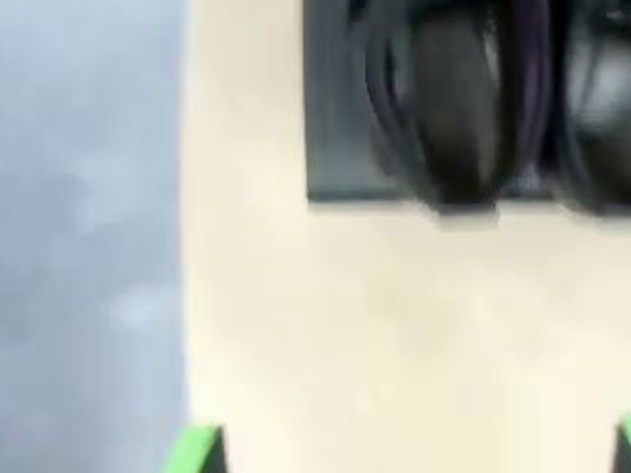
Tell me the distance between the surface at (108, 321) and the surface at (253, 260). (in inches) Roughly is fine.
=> About 42 inches apart.
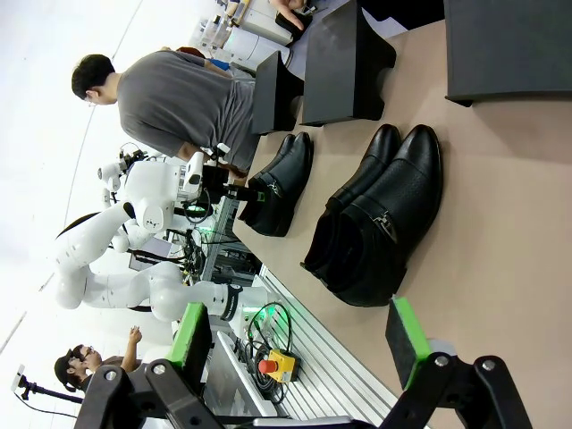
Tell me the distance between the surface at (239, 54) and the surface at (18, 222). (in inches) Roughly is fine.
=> About 117 inches apart.
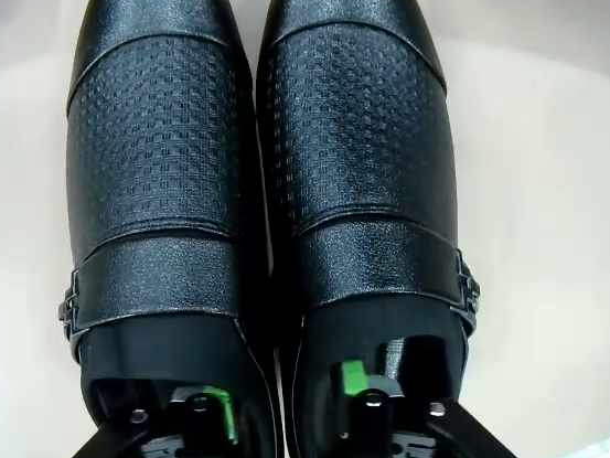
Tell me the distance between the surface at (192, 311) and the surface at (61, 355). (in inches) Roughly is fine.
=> About 6 inches apart.
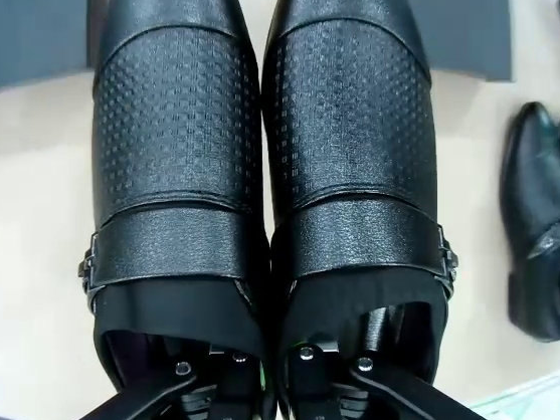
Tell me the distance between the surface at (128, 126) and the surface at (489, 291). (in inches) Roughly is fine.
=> About 16 inches apart.
